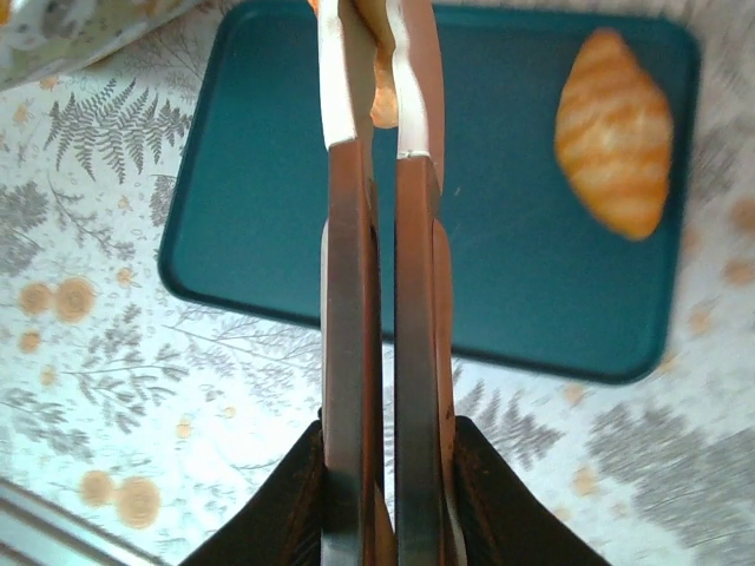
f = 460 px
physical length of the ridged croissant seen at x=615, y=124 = 13.1 centimetres
